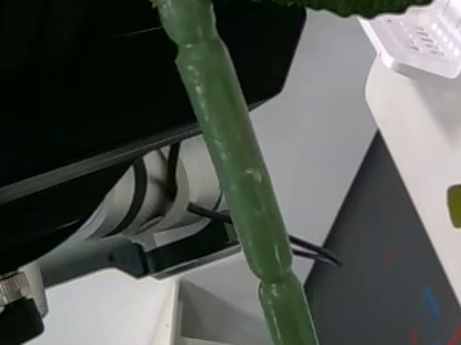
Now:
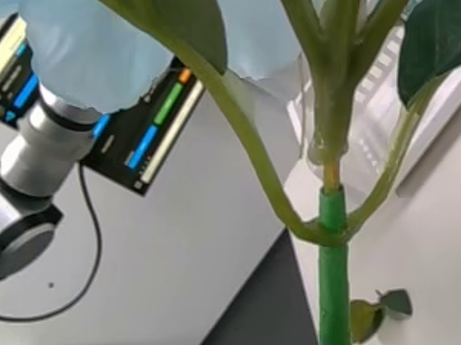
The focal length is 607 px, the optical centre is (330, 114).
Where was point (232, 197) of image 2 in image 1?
[321, 106]
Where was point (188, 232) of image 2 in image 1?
[286, 147]
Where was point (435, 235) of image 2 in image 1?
out of view
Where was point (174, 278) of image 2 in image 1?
[283, 192]
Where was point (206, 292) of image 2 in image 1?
[316, 199]
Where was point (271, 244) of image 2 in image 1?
[368, 144]
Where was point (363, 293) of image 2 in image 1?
out of view
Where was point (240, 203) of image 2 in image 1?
[330, 110]
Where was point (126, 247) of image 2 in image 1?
hidden
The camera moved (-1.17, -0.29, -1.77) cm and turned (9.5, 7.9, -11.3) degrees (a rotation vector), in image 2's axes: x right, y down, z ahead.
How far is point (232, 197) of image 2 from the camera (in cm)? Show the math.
Match in image 1: (321, 106)
Lens distortion: small
Corrected for the turn = (321, 106) rotated by (-9.5, -7.9, 11.3) degrees = (228, 197)
Shift in x = 228 - 232 = -4 px, too small to triangulate
Depth by eye ≈ 274.9 cm
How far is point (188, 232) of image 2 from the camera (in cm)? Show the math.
Match in image 1: (286, 147)
Lens distortion: small
Corrected for the turn = (286, 147) rotated by (-9.5, -7.9, 11.3) degrees = (183, 233)
Shift in x = 183 - 188 = -5 px, too small to triangulate
Depth by eye ≈ 275.3 cm
